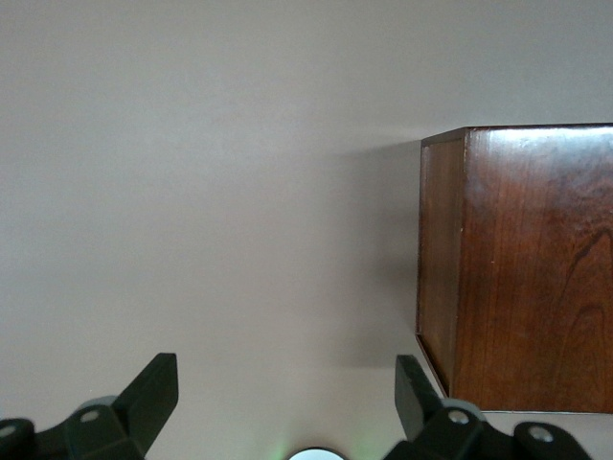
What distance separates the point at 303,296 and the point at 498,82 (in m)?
0.47

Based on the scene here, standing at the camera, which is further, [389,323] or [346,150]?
[389,323]

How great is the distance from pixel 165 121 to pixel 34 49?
0.25m

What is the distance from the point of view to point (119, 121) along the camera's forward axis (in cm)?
63.0

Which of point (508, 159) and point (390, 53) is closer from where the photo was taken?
point (508, 159)

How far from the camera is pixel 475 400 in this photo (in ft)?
1.49

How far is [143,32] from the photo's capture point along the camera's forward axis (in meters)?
0.60

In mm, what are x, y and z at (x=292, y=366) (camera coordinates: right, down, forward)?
(-32, 247, 690)

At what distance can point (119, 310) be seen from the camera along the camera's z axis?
692mm

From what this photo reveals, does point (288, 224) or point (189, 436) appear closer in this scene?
point (288, 224)

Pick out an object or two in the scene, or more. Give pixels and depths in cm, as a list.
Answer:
- box (522, 269): 42.2 cm

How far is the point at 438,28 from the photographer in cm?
57.3

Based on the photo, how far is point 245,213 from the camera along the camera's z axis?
0.65 meters

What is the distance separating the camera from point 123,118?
62.9cm

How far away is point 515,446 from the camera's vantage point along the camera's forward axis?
0.320ft

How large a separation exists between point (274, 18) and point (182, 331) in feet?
1.85

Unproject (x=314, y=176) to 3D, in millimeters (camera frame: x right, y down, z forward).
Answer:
(9, -96, 626)

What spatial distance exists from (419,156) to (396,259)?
0.18m
